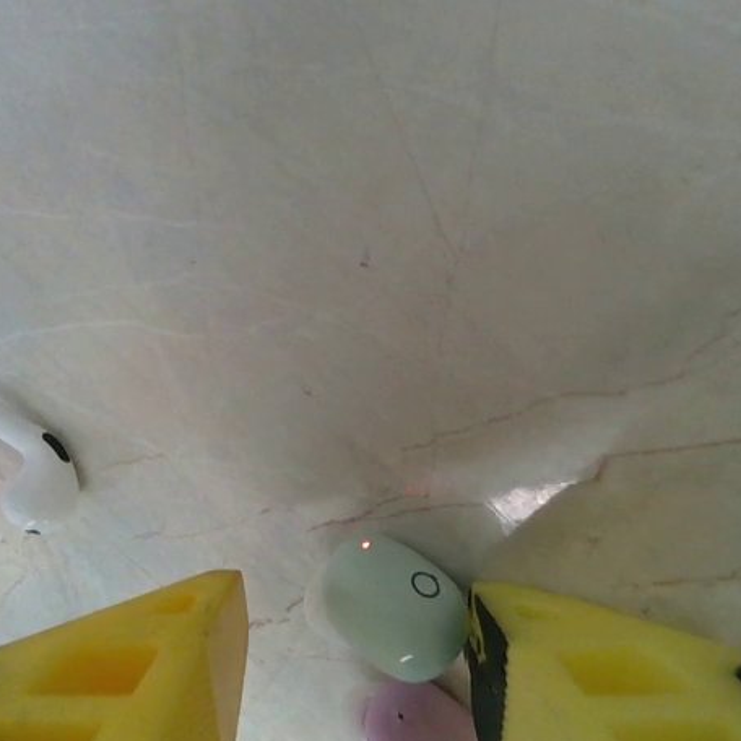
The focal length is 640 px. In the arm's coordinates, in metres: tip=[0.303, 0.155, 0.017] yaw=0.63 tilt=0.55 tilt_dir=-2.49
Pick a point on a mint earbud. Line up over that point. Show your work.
Mint earbud: pixel (398, 600)
Where the gripper would land: (355, 603)
Error right in the picture: about 0.008 m
Error up in the picture: about 0.006 m
Picture right, in the arm's axes = (cos(yaw), sin(yaw)) = (cos(0.63), sin(0.63)) = (0.808, 0.589)
Picture up, in the arm's axes = (-sin(yaw), cos(yaw)) = (-0.589, 0.808)
Move = error right * picture right + error up * picture up = 0.008 * (0.808, 0.589) + 0.006 * (-0.589, 0.808) = (0.003, 0.010) m
New position = tip + move = (0.303, 0.155) + (0.003, 0.010) = (0.306, 0.165) m
Distance to move = sqrt(0.003^2 + 0.010^2) = 0.010 m
Lined up already (within 0.02 m)? 0.010 < 0.02, so yes
